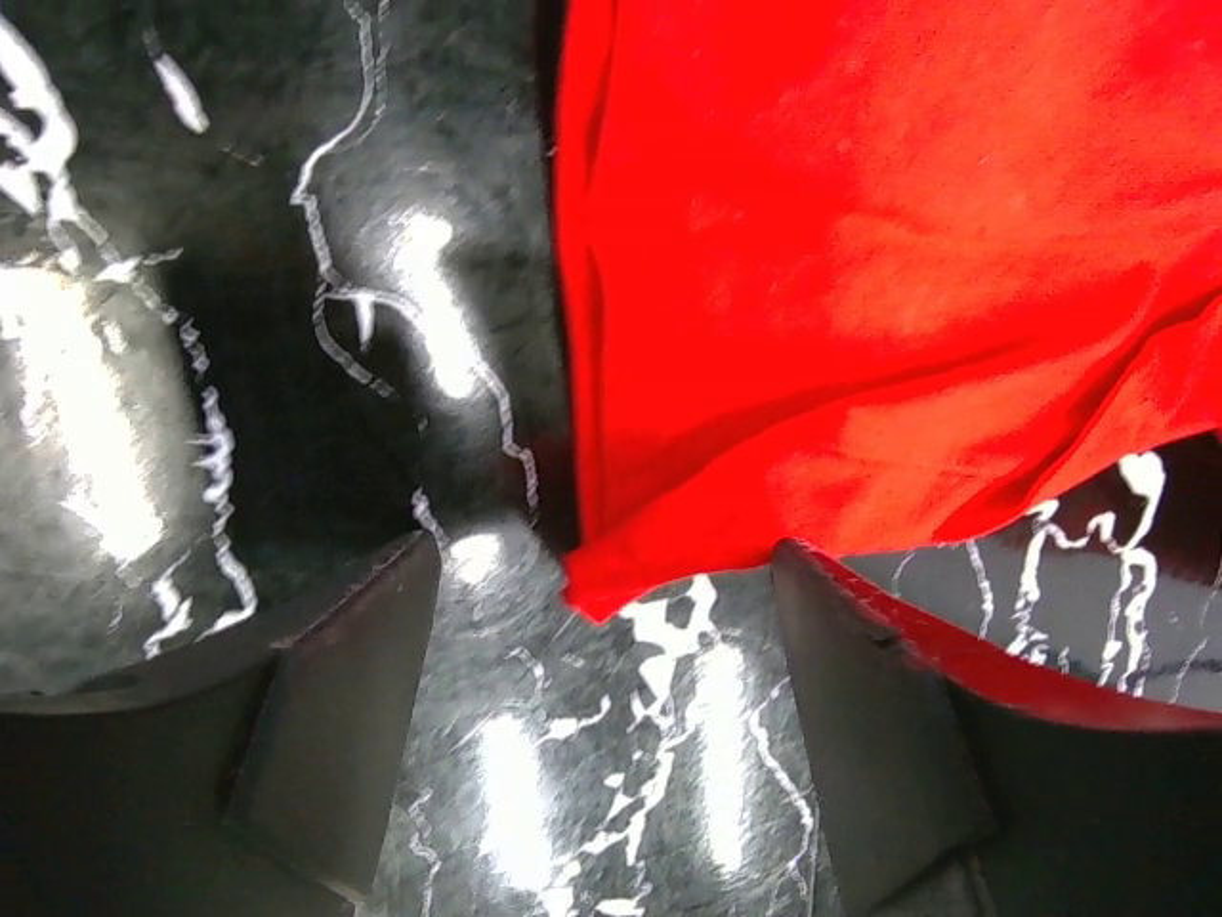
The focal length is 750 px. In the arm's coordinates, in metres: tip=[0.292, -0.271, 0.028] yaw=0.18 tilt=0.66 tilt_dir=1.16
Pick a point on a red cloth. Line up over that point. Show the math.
Red cloth: at (892, 249)
Where the gripper would land: (583, 540)
Offset right in the image: about 0.074 m
Offset up in the image: about 0.060 m
Image right, in the arm's axes = (cos(yaw), sin(yaw)) = (cos(0.18), sin(0.18)) = (0.984, 0.179)
Image up, in the arm's axes = (-sin(yaw), cos(yaw)) = (-0.179, 0.984)
Move = offset right * image right + offset up * image up = 0.074 * (0.984, 0.179) + 0.060 * (-0.179, 0.984) = (0.062, 0.072) m
Goal = tip + move = (0.292, -0.271) + (0.062, 0.072) = (0.354, -0.199) m
Distance to move = sqrt(0.062^2 + 0.072^2) = 0.095 m
Lined up before moving (within 0.02 m)? 0.095 >= 0.02, so no
